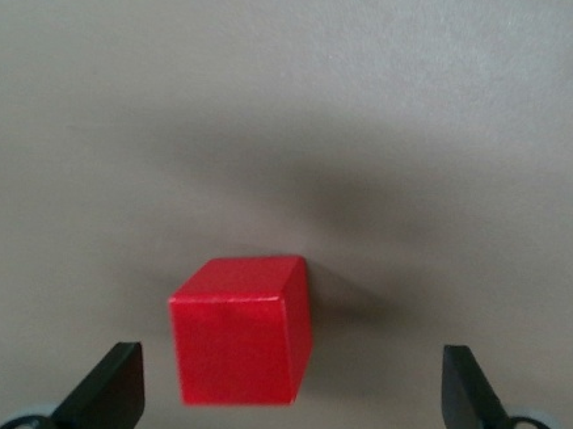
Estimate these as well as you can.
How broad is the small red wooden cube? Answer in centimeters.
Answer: My estimate is 6.4cm.
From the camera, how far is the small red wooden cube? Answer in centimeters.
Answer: Maybe 20.6cm.
